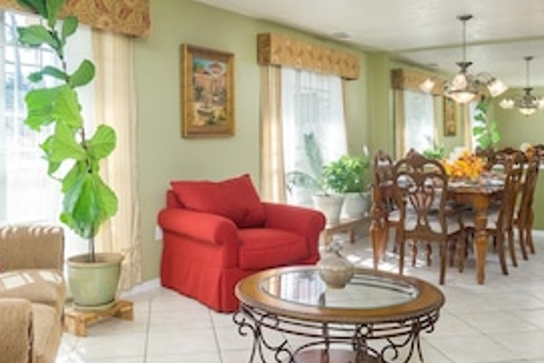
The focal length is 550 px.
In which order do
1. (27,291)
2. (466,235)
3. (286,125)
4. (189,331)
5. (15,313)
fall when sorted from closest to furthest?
(15,313) → (27,291) → (189,331) → (466,235) → (286,125)

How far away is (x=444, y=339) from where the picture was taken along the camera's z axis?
3292 mm

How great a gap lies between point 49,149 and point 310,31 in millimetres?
3706

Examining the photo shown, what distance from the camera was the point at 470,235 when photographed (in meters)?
5.36

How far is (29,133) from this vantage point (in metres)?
3.63

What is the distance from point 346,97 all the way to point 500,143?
801cm

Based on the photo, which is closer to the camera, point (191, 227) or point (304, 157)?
point (191, 227)

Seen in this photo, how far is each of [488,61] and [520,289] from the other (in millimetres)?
5060

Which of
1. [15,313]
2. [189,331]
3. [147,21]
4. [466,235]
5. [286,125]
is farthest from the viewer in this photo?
[286,125]

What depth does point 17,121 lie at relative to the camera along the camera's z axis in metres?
3.55

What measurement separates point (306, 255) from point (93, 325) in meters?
1.65

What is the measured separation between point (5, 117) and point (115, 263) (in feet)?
3.79

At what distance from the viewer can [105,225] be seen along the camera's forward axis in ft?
13.2

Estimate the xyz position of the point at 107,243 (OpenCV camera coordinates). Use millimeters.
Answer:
(-1201, 449, 4053)

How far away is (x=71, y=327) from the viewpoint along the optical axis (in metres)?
3.45

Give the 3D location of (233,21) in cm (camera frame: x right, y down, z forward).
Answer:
(-36, -155, 526)

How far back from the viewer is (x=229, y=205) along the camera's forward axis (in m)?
4.44

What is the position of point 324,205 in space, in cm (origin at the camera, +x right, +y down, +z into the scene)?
(60, 27, 633)

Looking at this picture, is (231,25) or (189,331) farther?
(231,25)

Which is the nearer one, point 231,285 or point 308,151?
point 231,285

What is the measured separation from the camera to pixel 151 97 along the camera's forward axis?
445cm

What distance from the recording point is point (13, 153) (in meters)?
3.54

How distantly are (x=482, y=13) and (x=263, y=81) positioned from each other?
224 cm
